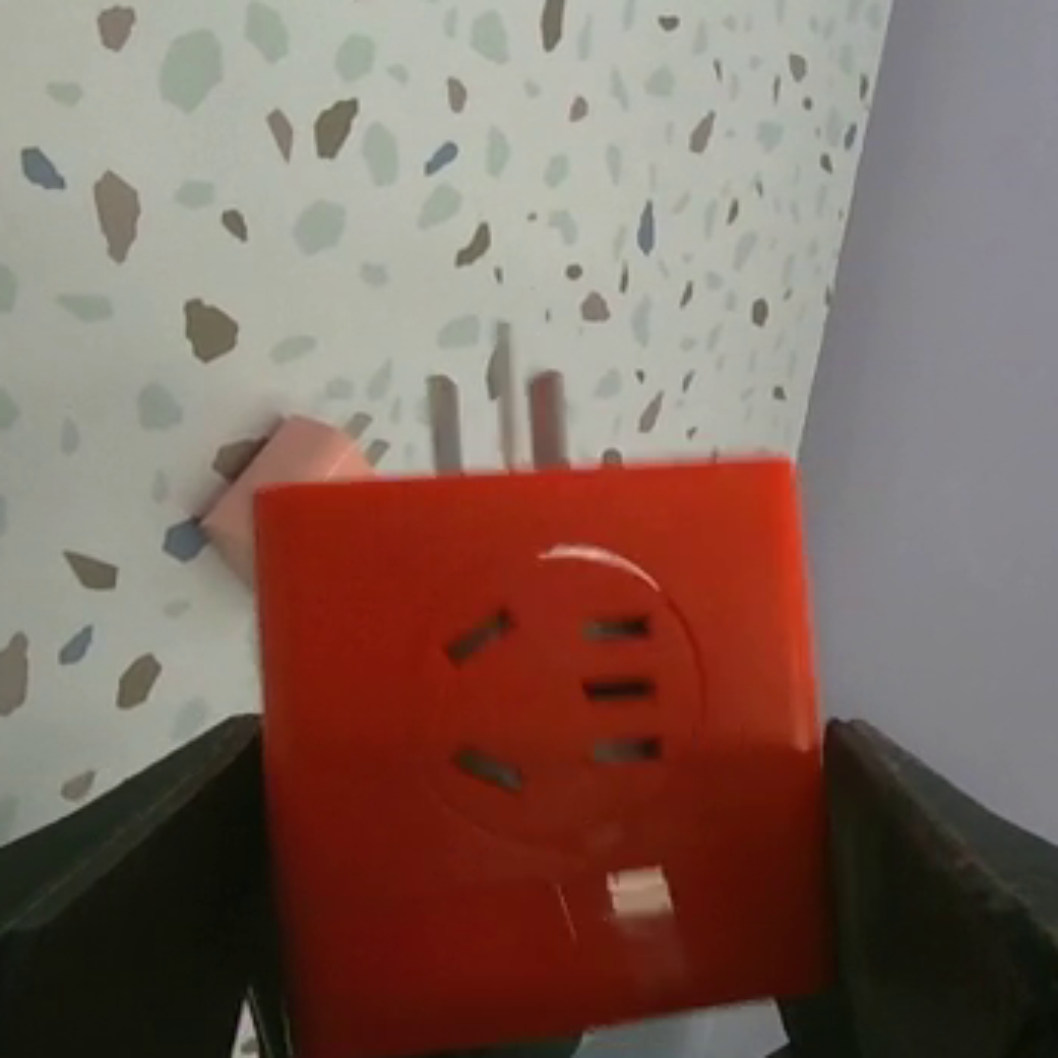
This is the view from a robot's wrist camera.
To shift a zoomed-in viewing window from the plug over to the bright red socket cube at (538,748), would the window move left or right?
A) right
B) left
A
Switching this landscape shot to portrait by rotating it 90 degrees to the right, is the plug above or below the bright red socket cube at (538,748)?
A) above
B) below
A
